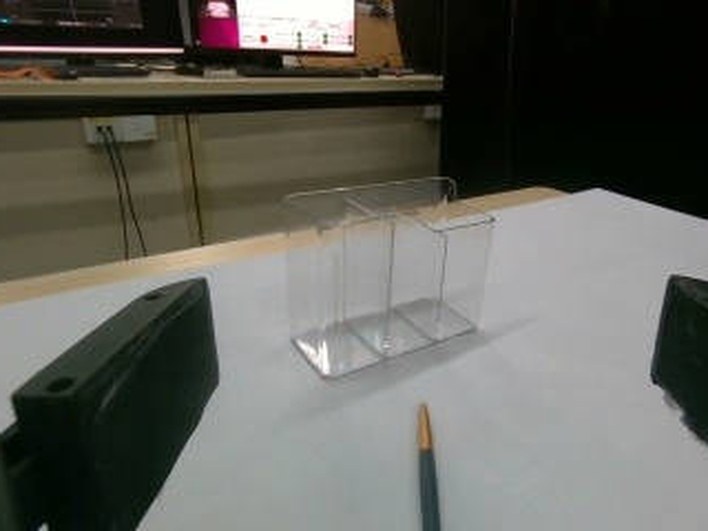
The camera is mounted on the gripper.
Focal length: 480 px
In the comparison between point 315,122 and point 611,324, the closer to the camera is point 611,324.
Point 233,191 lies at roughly 160.9 cm from the camera.
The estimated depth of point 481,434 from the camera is 25.5 cm.
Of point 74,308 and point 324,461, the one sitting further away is point 74,308.
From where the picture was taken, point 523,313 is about 37.4 cm away.
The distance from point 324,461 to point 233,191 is 146.0 cm.
